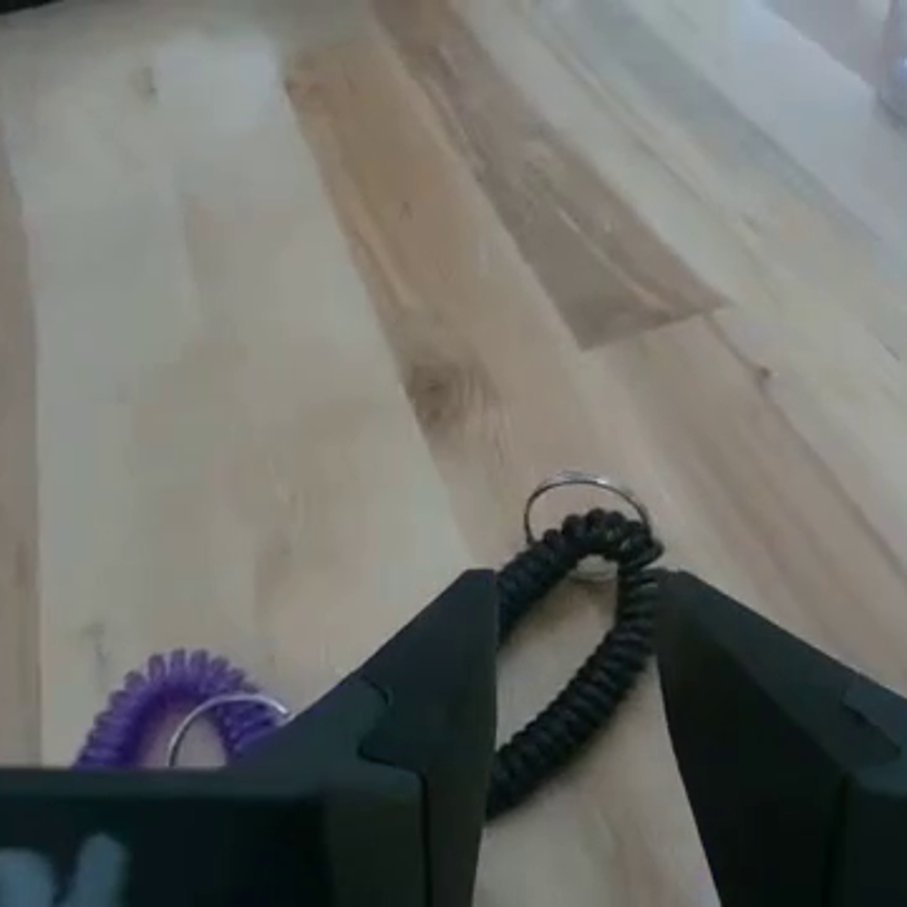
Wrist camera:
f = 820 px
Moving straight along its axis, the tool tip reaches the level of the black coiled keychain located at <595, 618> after 40 mm.
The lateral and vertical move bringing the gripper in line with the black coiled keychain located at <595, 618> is 7 mm right and 28 mm down.
